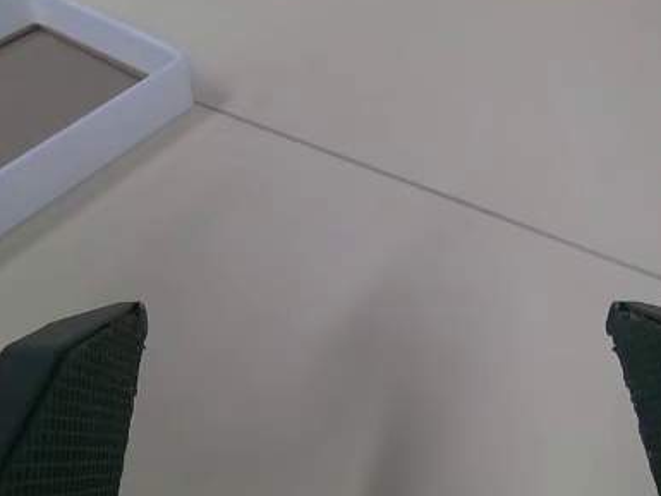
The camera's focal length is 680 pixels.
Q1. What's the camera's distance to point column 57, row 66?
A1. 10.3 inches

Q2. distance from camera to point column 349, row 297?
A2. 7.4 inches

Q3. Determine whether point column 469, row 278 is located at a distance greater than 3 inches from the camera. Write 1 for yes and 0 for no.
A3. 1

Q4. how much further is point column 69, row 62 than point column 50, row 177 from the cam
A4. 2.1 inches

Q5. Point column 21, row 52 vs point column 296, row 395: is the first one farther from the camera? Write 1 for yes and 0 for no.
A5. 1

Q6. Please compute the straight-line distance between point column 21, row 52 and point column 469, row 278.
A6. 7.8 inches

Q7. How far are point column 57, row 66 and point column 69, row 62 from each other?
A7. 0.2 inches

